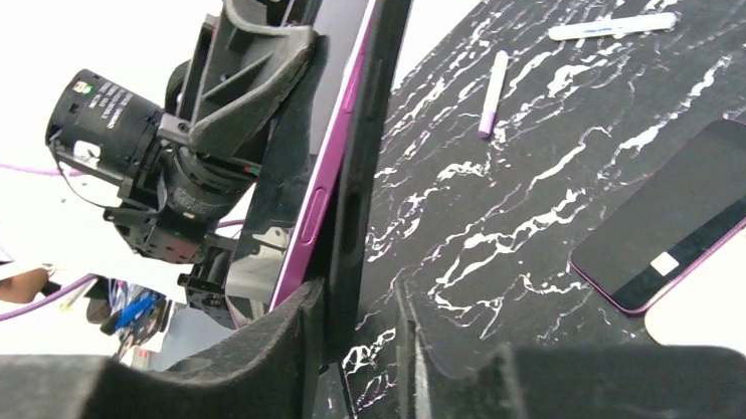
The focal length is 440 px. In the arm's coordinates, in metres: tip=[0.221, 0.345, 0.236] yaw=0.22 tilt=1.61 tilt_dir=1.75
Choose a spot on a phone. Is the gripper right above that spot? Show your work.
Phone: pixel (739, 163)
Going straight down, the gripper lands at: (357, 284)
Gap right in the image ≈ 0.152 m
Gap up in the image ≈ 0.132 m
Image right, in the arm's axes = (cos(yaw), sin(yaw)) = (cos(0.22), sin(0.22)) = (0.976, 0.218)
Image up, in the arm's axes = (-sin(yaw), cos(yaw)) = (-0.218, 0.976)
Move = gap right × image right + gap up × image up = 0.152 × (0.976, 0.218) + 0.132 × (-0.218, 0.976) = (0.120, 0.162) m
Goal = tip + move = (0.221, 0.345) + (0.120, 0.162) = (0.341, 0.507) m
Distance to move = √(0.120² + 0.162²) = 0.202 m
Lined up (within 0.02 m)? 0.202 ≥ 0.02, so no
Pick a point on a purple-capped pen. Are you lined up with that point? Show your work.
Purple-capped pen: pixel (500, 64)
Going straight down, the gripper lands at: (357, 284)
Gap right in the image ≈ 0.043 m
Gap up in the image ≈ 0.400 m
Image right, in the arm's axes = (cos(yaw), sin(yaw)) = (cos(0.22), sin(0.22)) = (0.976, 0.218)
Image up, in the arm's axes = (-sin(yaw), cos(yaw)) = (-0.218, 0.976)
Move = gap right × image right + gap up × image up = 0.043 × (0.976, 0.218) + 0.400 × (-0.218, 0.976) = (-0.045, 0.400) m
Goal = tip + move = (0.221, 0.345) + (-0.045, 0.400) = (0.176, 0.745) m
Distance to move = √((-0.045)² + 0.400²) = 0.403 m
Lined up (within 0.02 m)? 0.403 ≥ 0.02, so no
